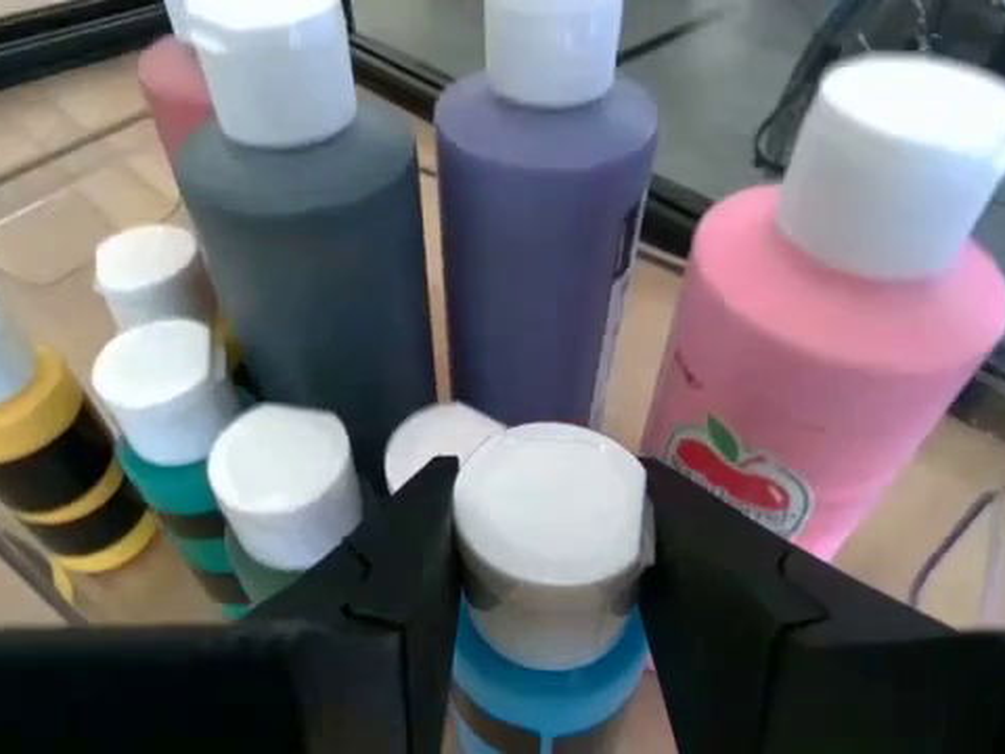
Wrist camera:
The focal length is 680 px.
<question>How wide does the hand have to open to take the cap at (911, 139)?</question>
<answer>About 2.7 cm, judging by the image.</answer>
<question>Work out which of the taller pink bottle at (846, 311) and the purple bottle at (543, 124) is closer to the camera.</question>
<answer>the taller pink bottle</answer>
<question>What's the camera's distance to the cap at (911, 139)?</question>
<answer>The cap at (911, 139) sits about 8.7 cm away.</answer>
